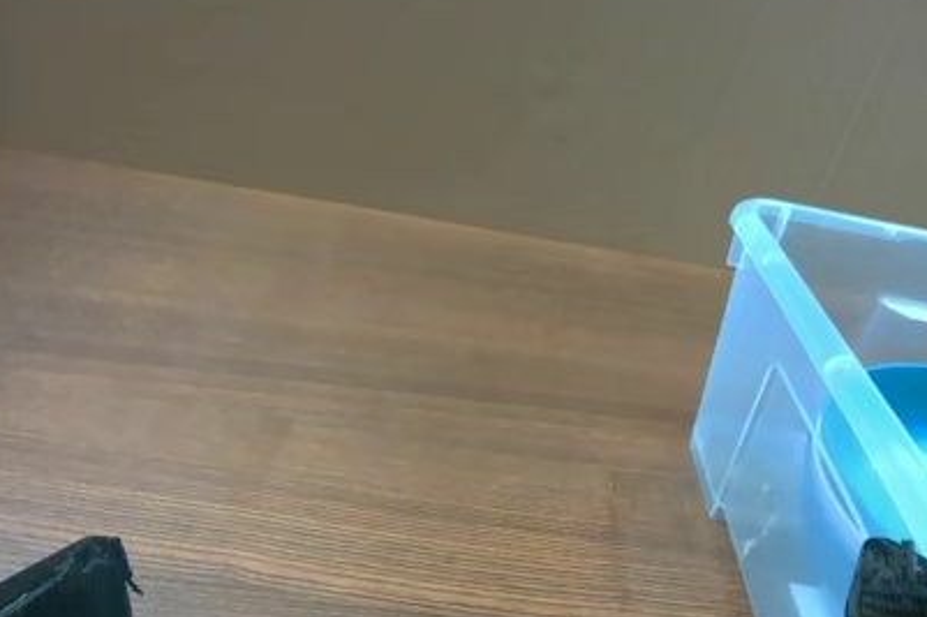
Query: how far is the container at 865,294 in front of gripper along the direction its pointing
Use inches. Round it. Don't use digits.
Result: eleven inches
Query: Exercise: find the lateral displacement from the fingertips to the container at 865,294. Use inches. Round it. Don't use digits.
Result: right: eight inches
